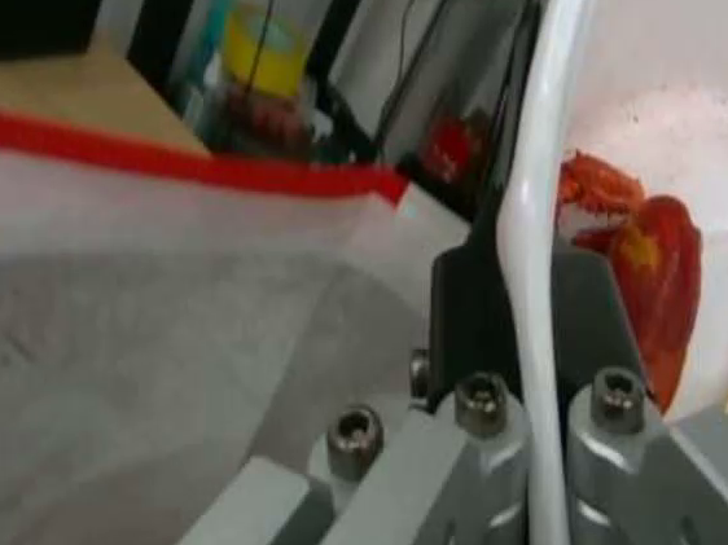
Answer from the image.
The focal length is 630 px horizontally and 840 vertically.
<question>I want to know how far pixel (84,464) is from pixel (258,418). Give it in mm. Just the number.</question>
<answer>132</answer>
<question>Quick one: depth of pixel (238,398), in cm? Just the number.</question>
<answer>53.1</answer>
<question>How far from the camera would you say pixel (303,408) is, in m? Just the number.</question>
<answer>0.558</answer>
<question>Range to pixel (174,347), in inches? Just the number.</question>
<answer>20.6</answer>
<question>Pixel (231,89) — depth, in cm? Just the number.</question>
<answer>93.8</answer>
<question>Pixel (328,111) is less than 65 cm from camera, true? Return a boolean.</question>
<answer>false</answer>
